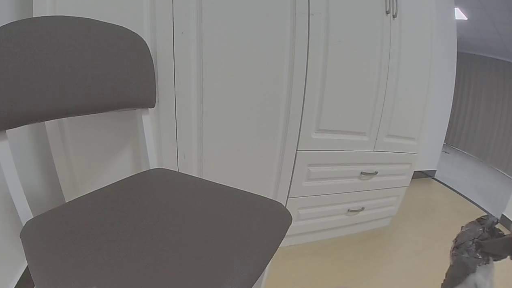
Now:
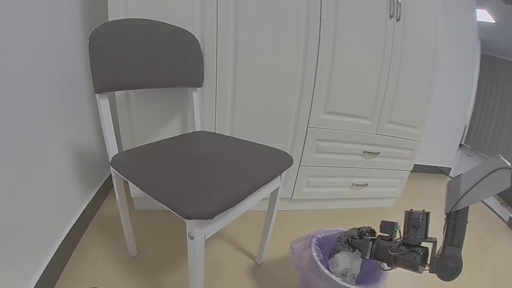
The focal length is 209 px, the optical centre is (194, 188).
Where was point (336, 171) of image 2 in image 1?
[330, 198]
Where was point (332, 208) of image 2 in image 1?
[325, 238]
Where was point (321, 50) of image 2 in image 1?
[310, 53]
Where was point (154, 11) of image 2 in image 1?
[90, 10]
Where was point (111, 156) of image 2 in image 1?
[23, 223]
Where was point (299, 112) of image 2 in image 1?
[285, 133]
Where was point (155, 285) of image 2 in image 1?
out of view
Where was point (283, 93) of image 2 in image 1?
[265, 109]
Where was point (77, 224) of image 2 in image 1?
[19, 286]
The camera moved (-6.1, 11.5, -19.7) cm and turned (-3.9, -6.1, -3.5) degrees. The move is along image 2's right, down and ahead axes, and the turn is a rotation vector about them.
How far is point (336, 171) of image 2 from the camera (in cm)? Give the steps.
Match in image 1: (330, 198)
Lens distortion: too large to triangulate
Depth by eye ≈ 90.9 cm
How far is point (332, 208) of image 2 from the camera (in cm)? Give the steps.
Match in image 1: (325, 238)
Lens distortion: too large to triangulate
Depth by eye ≈ 103.6 cm
